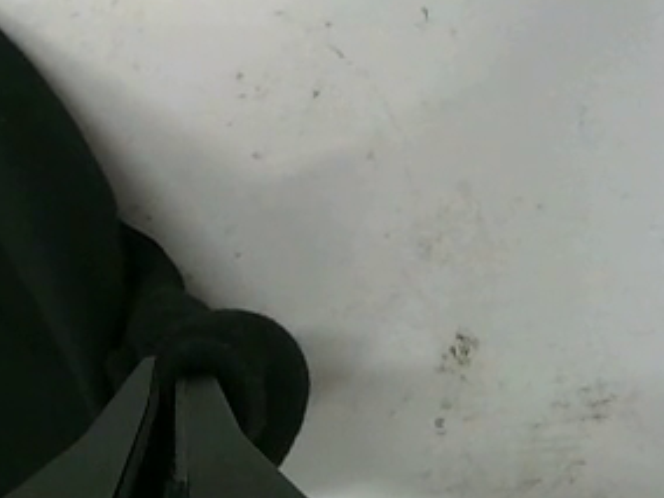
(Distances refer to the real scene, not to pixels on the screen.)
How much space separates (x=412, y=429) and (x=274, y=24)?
4.38 inches

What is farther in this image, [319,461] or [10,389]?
[10,389]

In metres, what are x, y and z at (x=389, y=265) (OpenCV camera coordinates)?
(0.013, 0.004, 0.227)

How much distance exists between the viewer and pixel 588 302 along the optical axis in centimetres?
20.0

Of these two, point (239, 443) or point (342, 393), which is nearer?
point (239, 443)

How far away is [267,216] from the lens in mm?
249

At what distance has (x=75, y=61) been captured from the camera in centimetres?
29.5

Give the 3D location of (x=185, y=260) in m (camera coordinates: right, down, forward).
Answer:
(-0.043, 0.003, 0.266)

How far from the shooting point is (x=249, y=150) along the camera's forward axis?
0.252 metres

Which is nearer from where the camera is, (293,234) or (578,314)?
(578,314)

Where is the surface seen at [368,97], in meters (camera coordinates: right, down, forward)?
(0.008, -0.037, 0.231)

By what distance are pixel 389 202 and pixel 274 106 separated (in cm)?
4.4

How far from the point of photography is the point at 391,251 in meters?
0.227

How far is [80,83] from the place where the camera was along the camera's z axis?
0.963 feet

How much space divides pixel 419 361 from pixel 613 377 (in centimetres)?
4.5

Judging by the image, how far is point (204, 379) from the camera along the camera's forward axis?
0.131 m

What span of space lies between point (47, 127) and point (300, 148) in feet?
0.310

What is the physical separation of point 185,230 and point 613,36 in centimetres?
12.7

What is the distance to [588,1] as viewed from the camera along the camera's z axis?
0.200 meters

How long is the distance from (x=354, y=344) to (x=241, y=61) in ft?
0.276

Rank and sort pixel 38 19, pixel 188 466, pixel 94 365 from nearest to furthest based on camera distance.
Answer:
pixel 188 466 < pixel 94 365 < pixel 38 19

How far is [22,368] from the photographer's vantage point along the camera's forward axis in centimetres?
30.8

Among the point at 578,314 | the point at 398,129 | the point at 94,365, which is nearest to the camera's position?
the point at 578,314
